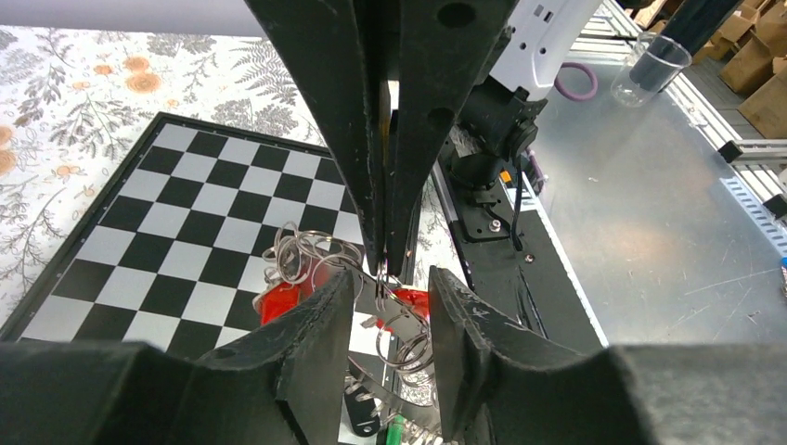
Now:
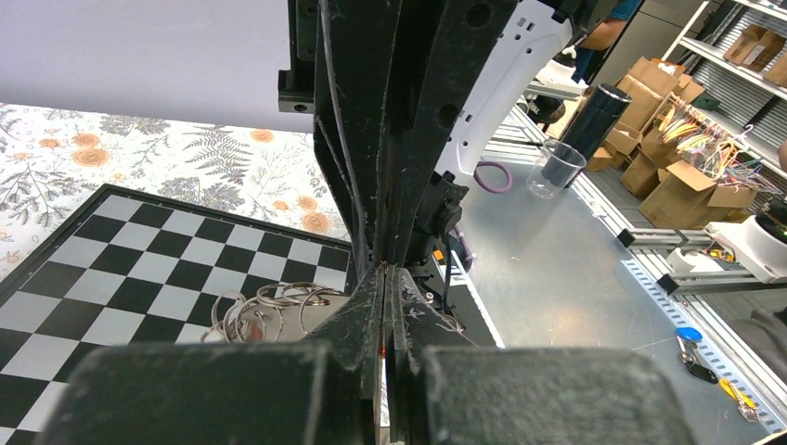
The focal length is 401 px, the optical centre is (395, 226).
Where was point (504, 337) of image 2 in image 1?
[576, 268]
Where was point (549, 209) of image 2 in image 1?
[637, 120]
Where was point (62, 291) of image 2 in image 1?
[135, 225]
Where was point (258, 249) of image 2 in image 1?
[315, 177]
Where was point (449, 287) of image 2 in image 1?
[519, 215]
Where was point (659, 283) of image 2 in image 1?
[766, 205]
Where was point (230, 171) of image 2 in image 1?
[281, 91]
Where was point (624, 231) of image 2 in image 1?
[728, 143]
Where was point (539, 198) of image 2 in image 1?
[625, 107]
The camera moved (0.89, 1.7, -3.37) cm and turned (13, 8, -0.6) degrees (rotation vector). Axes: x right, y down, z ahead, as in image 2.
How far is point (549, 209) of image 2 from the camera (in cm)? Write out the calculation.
Match in image 1: (637, 120)
Lens distortion: small
Corrected for the turn = (637, 120) rotated by (-13, -8, 0.6) degrees = (561, 219)
Parallax in x = 561 − 549 = 12 px
Pixels from centre = 561 − 395 = 166 px
Depth = (focal length × move right − pixels from centre × move ahead) ÷ parallax = (401 × 0.89 − 166 × (-3.37)) ÷ 12 = (356.89 − (-559.42)) ÷ 12 = 916.31 ÷ 12 = 76.4 cm
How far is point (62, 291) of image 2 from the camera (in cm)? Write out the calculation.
Match in image 1: (135, 225)
Lens distortion: small
Corrected for the turn = (135, 225) rotated by (-13, -8, 0.6) degrees = (38, 319)
Parallax in y = 319 − 291 = 28 px
Pixels from centre = 319 − 226 = 93 px
Depth = (focal length × move down − pixels from centre × move ahead) ÷ parallax = (401 × 1.7 − 93 × (-3.37)) ÷ 28 = (681.7 − (-313.41)) ÷ 28 = 995.11 ÷ 28 = 35.5 cm
